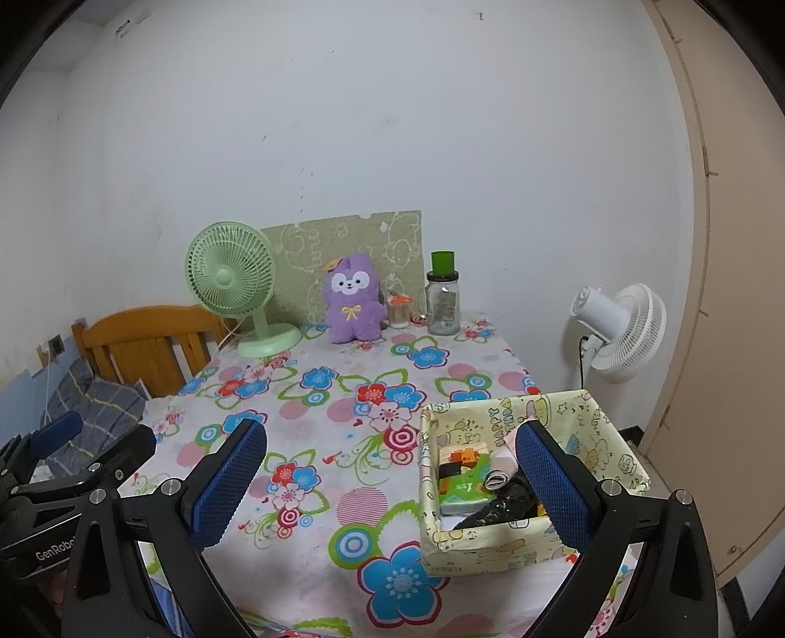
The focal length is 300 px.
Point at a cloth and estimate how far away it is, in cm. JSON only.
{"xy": [317, 552], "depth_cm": 24.0}
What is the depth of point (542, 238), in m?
0.717
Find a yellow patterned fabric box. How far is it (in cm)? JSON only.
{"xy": [570, 415], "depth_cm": 29.5}
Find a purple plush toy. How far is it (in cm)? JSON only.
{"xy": [355, 313], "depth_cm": 67.0}
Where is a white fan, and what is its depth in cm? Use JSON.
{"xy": [628, 324], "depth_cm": 59.2}
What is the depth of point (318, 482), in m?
0.329
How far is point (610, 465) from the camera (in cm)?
21.2
